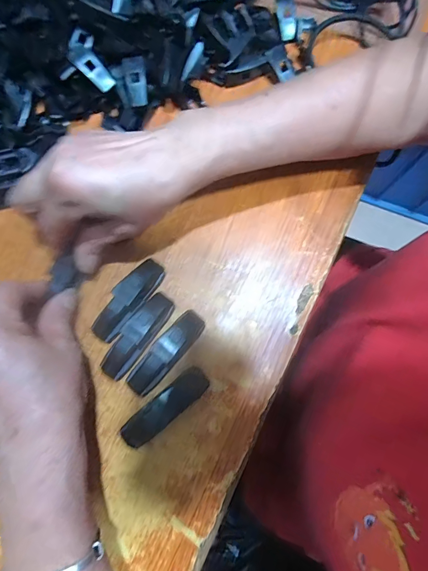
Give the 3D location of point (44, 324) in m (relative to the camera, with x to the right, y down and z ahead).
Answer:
(-0.119, 0.027, 0.248)

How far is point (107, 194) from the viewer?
0.715ft

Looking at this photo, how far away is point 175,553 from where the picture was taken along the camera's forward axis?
0.248m

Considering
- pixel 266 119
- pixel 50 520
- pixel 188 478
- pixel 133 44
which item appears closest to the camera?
pixel 50 520

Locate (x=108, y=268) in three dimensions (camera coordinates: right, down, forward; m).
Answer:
(-0.088, -0.014, 0.293)

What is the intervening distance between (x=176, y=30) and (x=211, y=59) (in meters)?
0.038

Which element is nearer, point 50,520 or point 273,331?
point 50,520

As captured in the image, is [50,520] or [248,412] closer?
[50,520]

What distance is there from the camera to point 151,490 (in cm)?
25.6

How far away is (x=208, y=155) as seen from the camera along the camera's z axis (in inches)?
9.03

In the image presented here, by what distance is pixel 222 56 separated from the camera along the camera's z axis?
31.9 cm

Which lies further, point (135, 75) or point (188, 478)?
point (135, 75)

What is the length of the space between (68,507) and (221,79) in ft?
1.140

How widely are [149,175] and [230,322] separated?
0.417ft

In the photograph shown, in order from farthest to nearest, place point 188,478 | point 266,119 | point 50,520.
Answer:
1. point 188,478
2. point 266,119
3. point 50,520

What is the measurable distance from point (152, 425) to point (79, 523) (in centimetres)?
8.0

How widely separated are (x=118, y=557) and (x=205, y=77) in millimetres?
392

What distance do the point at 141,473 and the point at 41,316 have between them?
13.5 cm

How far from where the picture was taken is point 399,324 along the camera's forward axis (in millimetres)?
229

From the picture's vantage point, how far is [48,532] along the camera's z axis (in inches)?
7.19

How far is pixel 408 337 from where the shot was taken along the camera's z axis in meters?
0.218

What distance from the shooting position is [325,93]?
235mm

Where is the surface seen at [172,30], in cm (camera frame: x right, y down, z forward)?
(-3.7, -22.4, 30.9)
